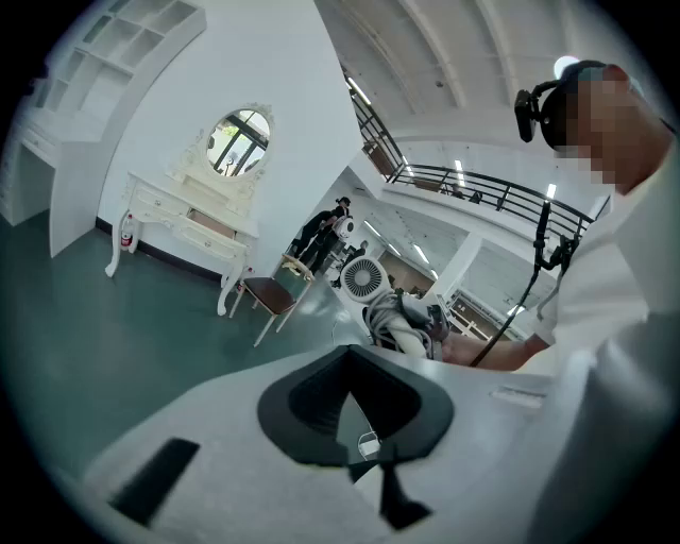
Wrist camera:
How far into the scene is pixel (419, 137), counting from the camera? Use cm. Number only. 383.2
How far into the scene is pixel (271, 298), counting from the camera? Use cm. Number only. 115.8
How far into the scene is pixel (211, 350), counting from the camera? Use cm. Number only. 86.3
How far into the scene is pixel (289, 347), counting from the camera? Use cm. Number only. 140.2
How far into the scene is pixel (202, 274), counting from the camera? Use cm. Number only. 129.1
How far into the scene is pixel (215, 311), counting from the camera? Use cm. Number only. 112.7
